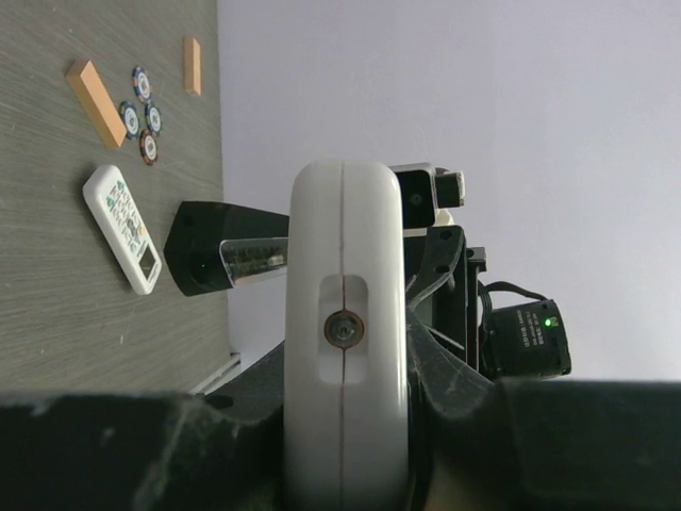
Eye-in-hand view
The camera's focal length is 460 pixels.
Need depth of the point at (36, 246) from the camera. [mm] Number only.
356
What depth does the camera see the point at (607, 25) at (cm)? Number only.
82.7
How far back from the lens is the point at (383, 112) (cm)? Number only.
84.9
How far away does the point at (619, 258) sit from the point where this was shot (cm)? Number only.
82.5
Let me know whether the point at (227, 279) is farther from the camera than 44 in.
nope
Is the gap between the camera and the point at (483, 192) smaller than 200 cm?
yep
